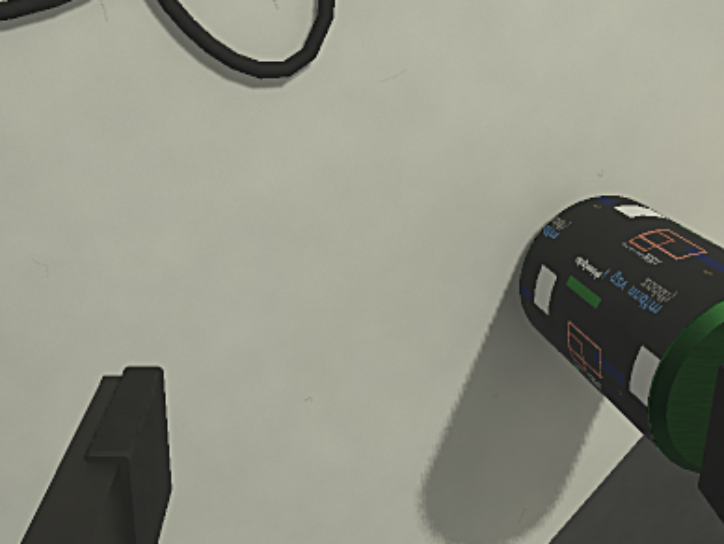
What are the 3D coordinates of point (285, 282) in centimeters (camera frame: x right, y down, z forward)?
(-3.2, 0.4, 35.7)

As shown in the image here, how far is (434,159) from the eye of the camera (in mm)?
353

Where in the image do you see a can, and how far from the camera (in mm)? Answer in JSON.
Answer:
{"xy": [656, 315], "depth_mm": 298}

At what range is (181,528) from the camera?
39.0 centimetres

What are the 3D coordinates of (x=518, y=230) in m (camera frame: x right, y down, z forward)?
(0.069, -0.019, 0.377)

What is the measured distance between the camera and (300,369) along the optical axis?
14.77 inches

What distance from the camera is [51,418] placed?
0.35 m

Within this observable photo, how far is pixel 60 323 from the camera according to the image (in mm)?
337

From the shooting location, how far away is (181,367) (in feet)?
1.18

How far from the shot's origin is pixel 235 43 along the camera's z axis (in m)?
0.31

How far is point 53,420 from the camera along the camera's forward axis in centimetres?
35.3
